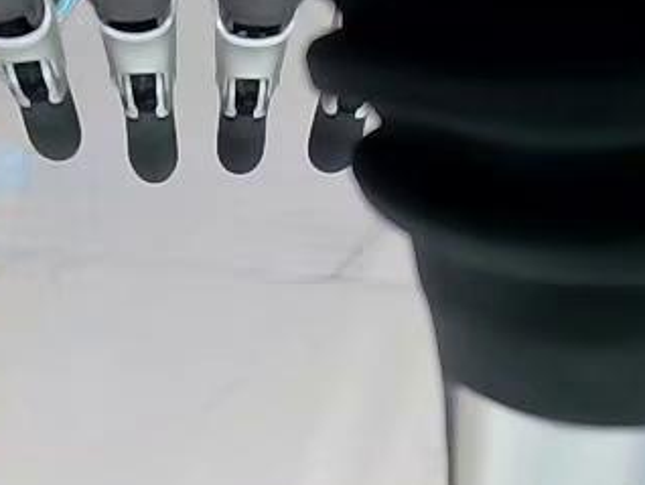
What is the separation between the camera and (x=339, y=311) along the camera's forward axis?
0.69 m

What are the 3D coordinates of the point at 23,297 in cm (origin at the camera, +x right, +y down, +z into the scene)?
(-24.7, 4.5, 49.2)

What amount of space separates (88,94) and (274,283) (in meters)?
0.25

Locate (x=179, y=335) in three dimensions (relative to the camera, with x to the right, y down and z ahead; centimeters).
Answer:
(-13.7, 8.9, 58.3)

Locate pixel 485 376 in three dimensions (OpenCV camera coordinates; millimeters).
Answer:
(18, 15, 72)

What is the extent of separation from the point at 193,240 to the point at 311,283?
0.474ft

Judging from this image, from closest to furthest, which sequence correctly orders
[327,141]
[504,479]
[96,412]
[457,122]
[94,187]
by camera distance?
[457,122], [504,479], [327,141], [94,187], [96,412]

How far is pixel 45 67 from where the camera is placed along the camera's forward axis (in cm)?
12.4

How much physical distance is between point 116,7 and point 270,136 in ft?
1.59

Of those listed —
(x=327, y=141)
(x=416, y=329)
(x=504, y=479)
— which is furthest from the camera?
(x=416, y=329)

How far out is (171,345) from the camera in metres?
0.58

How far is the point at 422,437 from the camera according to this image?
83.0 cm

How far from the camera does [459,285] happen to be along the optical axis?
0.07 metres

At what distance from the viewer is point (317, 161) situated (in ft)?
0.53

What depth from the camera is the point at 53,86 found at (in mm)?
134

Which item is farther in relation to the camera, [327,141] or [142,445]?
[142,445]

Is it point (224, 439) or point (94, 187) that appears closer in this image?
point (94, 187)

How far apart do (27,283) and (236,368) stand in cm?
22.8

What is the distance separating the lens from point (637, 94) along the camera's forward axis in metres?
0.05

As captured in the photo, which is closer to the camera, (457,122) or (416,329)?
(457,122)

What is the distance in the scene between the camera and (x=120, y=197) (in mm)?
518

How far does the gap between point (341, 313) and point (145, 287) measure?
0.753 feet
